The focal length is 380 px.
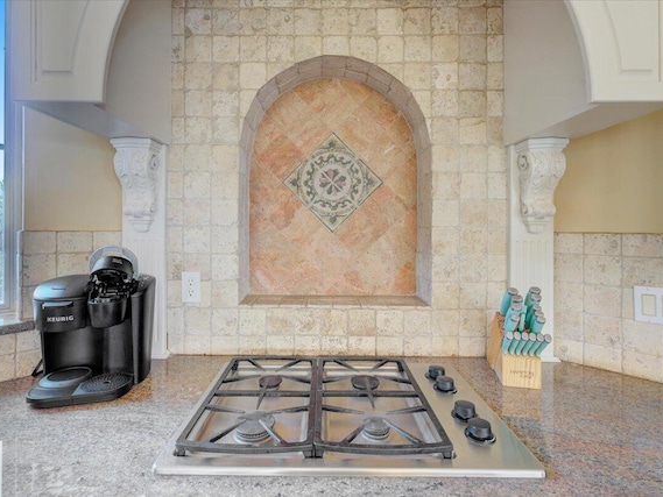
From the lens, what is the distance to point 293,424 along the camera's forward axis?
3.06ft

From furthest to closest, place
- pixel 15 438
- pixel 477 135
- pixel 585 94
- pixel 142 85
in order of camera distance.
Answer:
pixel 477 135 → pixel 142 85 → pixel 585 94 → pixel 15 438

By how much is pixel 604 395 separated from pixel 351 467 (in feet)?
2.77

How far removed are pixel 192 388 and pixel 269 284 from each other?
61 centimetres

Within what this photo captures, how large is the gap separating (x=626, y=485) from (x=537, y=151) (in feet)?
3.19

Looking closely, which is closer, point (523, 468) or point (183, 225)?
point (523, 468)

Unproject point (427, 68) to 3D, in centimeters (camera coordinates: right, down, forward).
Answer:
(36, -68, 144)

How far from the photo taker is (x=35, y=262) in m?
1.28

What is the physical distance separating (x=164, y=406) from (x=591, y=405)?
1163 millimetres

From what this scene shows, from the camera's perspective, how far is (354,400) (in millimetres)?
1070

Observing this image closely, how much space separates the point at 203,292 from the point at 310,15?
1.12 metres

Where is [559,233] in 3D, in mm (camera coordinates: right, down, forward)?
(832, -55, 1410)

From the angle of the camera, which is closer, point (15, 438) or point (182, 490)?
point (182, 490)

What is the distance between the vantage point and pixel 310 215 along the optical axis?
1.68 meters

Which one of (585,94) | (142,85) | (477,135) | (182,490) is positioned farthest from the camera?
(477,135)

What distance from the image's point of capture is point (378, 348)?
56.3 inches

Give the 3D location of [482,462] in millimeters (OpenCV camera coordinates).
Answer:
(305, 433, 775)

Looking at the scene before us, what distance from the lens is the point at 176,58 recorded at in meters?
1.42

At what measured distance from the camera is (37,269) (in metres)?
1.28

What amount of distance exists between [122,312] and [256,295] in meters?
0.62

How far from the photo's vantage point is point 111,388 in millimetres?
1045

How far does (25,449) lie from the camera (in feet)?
2.62

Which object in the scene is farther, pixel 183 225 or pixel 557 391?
pixel 183 225
